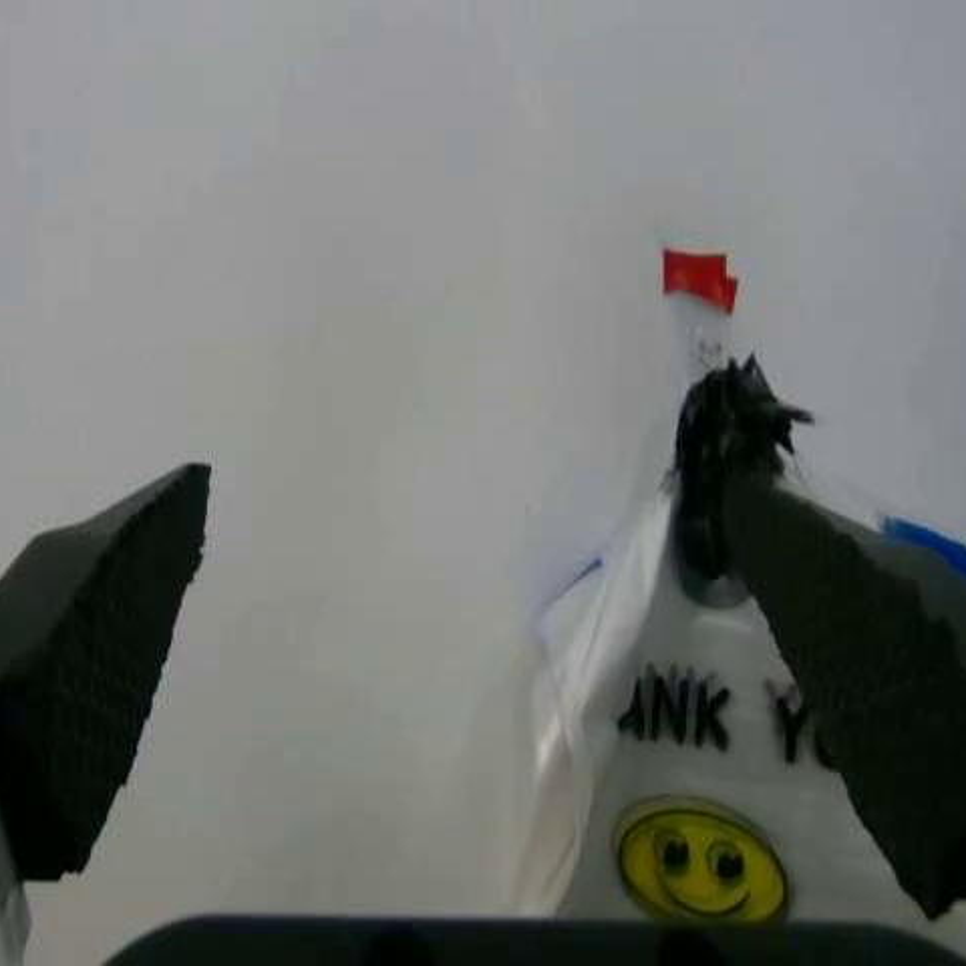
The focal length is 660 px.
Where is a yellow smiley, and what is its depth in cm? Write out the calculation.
Pixel: (697, 860)
Opposite edges: (615, 855), (780, 863)
Apparent size = √((780 − 615)² + (863 − 855)²) = 165 px
True size ≈ 11.1 cm
Distance from the camera = focal length × true size / apparent size = 660 × 11.1 / 165 = 44.4 cm
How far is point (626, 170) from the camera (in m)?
0.484
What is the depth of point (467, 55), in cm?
47.0
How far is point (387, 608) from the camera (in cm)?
46.8
